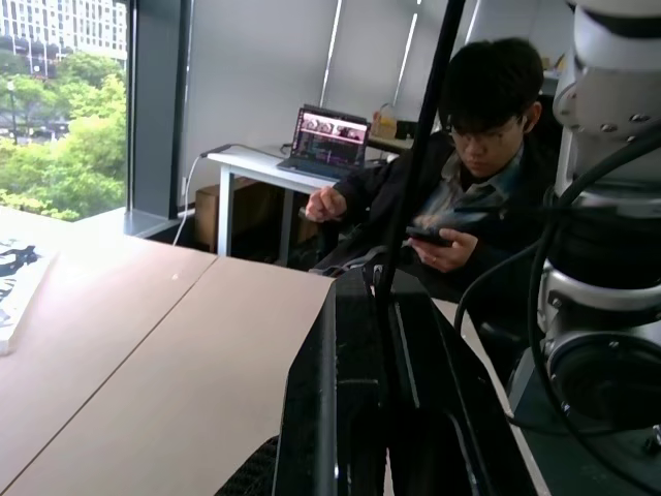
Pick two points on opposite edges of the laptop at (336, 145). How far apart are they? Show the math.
Real span ≈ 27.8 cm
Opposite edges: (293, 136), (363, 152)
Apparent span = sqrt((363 - 293)^2 + (152 - 136)^2) = 72 px
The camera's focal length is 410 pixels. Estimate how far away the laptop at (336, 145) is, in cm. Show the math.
Depth = focal length * real span / apparent span = 410 * 27.8 / 72 = 158.3 cm
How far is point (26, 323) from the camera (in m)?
0.415
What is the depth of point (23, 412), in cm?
31.8
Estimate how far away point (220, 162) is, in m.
1.434
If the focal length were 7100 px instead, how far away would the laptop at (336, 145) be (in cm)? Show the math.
Depth = focal length * real span / apparent span = 7100 * 27.8 / 72 = 2741.4 cm
